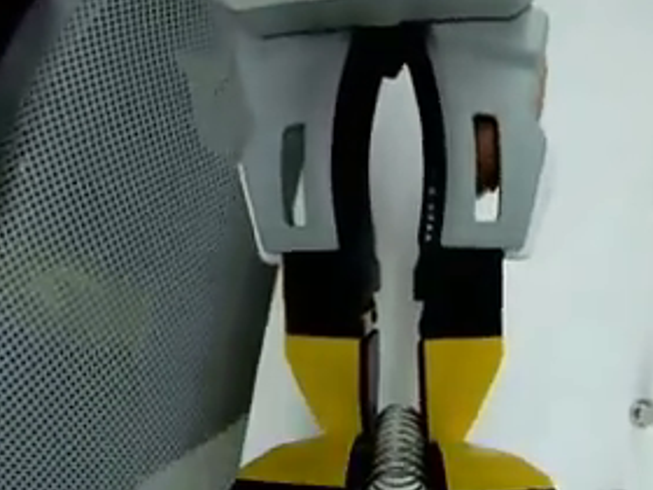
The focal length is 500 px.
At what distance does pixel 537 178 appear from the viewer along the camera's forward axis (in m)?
0.112

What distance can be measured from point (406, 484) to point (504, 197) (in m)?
0.074

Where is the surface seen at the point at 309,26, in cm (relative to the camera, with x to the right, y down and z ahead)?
(-0.5, -5.5, 11.6)

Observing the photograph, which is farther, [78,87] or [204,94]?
[204,94]

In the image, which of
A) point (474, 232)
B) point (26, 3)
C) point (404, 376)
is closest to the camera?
point (474, 232)

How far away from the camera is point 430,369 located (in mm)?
120

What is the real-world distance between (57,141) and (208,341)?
5.76 inches

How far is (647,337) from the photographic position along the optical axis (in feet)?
0.776

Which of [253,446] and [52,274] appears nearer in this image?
[52,274]

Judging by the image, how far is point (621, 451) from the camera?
223 mm

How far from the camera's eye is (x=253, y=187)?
0.130 metres

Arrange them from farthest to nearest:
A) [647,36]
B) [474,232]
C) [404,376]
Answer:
[647,36], [404,376], [474,232]

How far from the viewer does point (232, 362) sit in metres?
0.305

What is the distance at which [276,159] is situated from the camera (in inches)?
5.01

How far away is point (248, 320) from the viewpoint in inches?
12.34

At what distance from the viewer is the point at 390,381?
26.0 centimetres

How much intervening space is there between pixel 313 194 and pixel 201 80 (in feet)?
0.548

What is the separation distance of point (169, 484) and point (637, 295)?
0.980 ft

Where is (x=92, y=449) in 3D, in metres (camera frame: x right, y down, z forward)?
(-0.125, 0.106, 0.222)

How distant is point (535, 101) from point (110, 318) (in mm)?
215

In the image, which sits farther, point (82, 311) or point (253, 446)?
point (253, 446)

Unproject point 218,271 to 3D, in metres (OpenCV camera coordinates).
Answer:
(-0.065, 0.016, 0.290)
